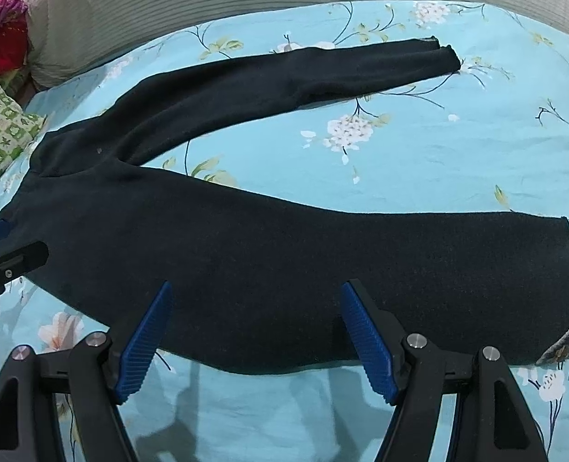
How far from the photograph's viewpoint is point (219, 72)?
0.346m

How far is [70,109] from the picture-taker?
1.440 feet

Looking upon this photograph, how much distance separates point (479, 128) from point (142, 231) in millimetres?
362

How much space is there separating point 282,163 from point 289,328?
0.526 ft

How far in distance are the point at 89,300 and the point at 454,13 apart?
0.706 m

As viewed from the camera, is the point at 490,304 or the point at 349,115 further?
the point at 349,115

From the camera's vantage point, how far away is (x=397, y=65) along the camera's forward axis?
0.981 ft

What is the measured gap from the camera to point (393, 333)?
8.8cm

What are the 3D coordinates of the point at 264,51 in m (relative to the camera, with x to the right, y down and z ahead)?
(-0.026, -0.283, 0.383)

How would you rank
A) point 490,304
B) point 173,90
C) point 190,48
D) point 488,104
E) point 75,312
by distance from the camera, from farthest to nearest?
1. point 190,48
2. point 173,90
3. point 488,104
4. point 75,312
5. point 490,304

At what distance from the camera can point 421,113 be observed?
266 mm

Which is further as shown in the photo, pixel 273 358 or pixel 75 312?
pixel 75 312

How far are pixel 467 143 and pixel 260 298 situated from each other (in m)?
0.244

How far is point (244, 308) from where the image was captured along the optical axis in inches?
7.48

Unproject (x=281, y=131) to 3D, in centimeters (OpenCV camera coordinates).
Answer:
(-0.2, -10.9, 29.7)

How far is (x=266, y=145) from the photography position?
29.0 centimetres

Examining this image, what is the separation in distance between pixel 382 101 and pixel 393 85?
3.4 cm

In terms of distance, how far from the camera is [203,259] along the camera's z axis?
0.708 feet

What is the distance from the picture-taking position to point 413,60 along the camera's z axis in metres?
0.292

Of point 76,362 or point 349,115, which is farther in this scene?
point 349,115

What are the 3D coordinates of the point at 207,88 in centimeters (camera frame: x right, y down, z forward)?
(-10.4, -19.7, 34.5)

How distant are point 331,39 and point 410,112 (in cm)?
21.2

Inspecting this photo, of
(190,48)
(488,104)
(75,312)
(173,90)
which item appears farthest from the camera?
(190,48)
